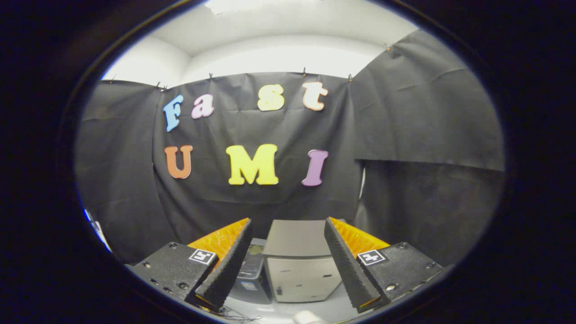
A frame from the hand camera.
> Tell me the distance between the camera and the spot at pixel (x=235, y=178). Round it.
Roughly 1.01 m.
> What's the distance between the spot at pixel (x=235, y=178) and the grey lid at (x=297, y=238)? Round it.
Roughly 0.67 m.
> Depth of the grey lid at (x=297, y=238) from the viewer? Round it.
Roughly 0.57 m.
